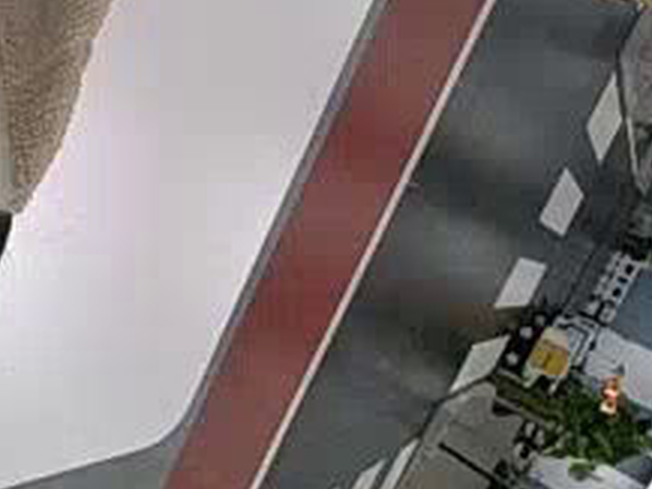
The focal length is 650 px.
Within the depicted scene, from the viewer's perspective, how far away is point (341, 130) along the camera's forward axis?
93.82 inches

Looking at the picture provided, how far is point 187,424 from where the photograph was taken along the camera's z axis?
2.415 m

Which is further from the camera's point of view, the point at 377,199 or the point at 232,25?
the point at 377,199

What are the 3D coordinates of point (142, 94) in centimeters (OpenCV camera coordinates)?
(-10.5, -8.6, 36.0)

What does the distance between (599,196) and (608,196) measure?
0.889 meters

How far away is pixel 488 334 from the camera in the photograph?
7208 millimetres

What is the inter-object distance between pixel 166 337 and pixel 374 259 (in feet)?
9.246

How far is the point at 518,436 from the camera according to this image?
32.706 feet

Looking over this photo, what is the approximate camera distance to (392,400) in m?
4.998

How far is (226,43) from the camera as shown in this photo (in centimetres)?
40.1

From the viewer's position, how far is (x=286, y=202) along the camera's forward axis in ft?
7.365

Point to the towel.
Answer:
[46, 13]

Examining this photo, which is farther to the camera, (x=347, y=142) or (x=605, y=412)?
(x=605, y=412)

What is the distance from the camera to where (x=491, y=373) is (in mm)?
8596

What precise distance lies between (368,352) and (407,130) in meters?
1.528

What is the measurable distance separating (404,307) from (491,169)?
3.497 feet

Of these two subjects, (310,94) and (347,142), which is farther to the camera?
(347,142)

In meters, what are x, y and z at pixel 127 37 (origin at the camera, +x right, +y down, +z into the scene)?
(-0.106, -0.111, 0.333)
